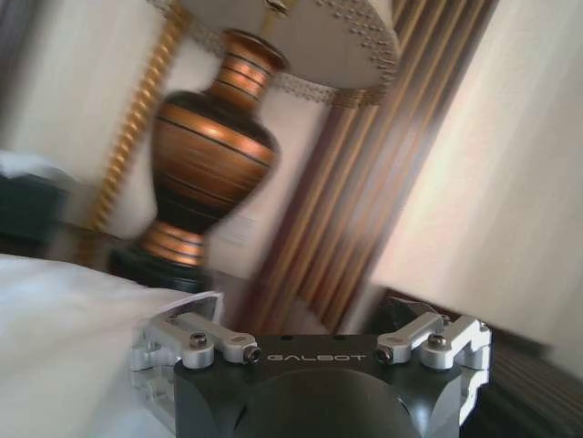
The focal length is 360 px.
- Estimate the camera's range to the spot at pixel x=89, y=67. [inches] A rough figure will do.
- Roughly 30 in from the viewpoint.
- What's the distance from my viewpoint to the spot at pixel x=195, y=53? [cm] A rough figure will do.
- It's roughly 81 cm from the lens.
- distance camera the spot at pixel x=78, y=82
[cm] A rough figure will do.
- Depth: 76 cm.
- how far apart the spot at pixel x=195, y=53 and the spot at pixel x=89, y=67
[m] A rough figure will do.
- It's about 0.23 m.
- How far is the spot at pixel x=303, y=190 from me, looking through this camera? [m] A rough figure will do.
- That's 1.04 m.
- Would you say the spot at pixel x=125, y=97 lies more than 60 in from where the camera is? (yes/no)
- No.
